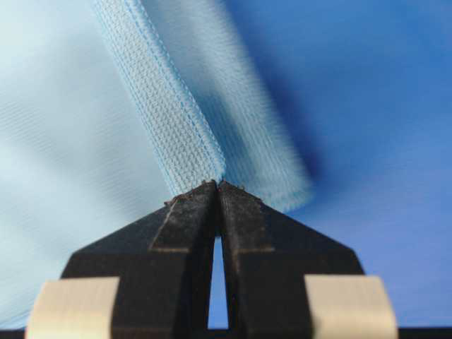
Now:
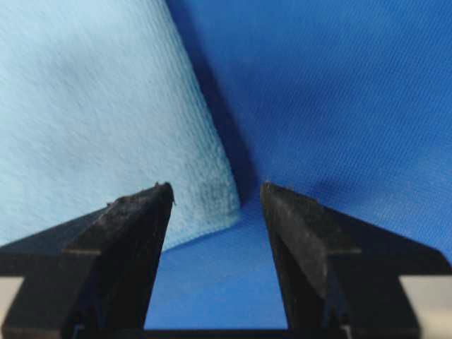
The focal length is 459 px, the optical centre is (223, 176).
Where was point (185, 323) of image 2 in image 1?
out of view
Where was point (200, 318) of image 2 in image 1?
out of view
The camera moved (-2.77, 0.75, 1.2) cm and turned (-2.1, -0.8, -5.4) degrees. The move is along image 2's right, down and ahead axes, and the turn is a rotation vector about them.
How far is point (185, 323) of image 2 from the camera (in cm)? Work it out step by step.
In image 1: out of view, so can't triangulate
Depth by eye ≈ 20.5 cm
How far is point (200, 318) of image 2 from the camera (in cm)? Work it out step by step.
In image 1: out of view, so can't triangulate
Depth by eye ≈ 20.4 cm
